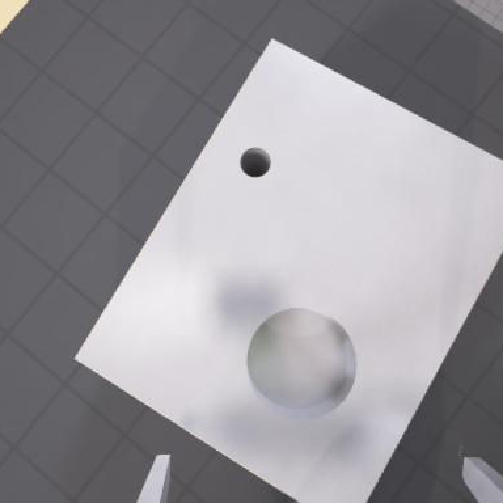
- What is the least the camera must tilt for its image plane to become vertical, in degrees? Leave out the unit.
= 83
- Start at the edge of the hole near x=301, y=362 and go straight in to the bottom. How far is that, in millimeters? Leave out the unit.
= 15
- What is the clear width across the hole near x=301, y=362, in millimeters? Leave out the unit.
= 40
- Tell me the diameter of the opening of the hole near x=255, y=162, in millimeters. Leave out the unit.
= 12
